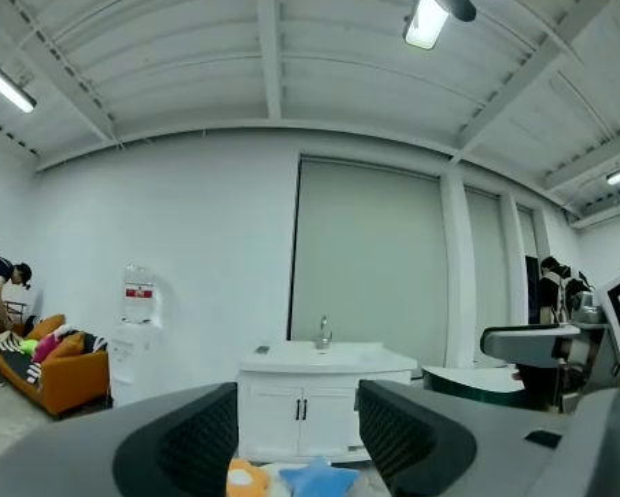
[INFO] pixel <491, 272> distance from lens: 73.2 inches
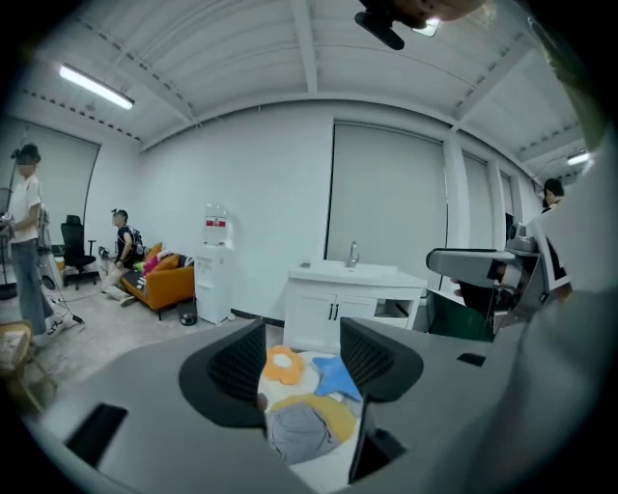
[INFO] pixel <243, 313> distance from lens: 62.3 inches
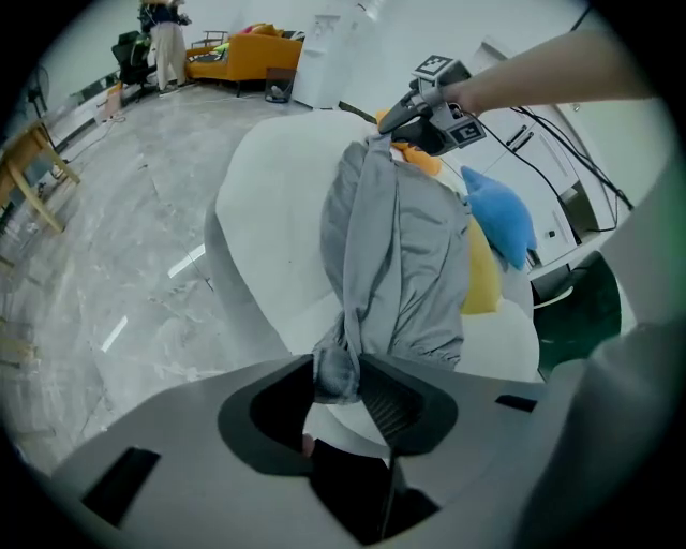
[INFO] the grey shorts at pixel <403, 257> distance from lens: 6.1 inches
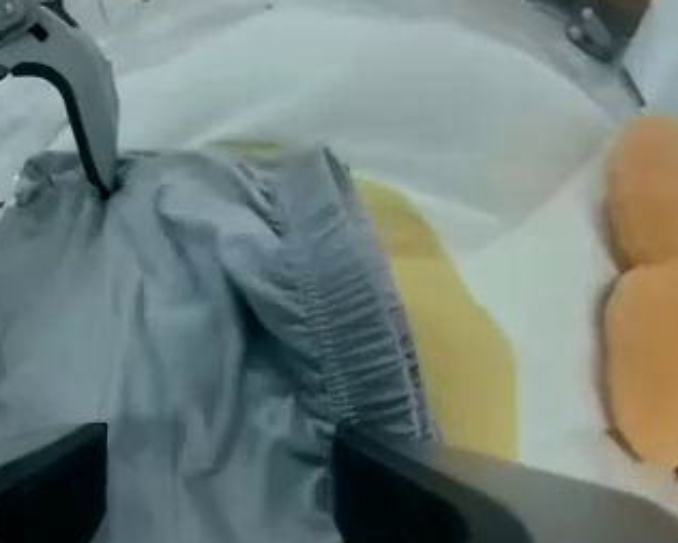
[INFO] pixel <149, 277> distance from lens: 4.3 inches
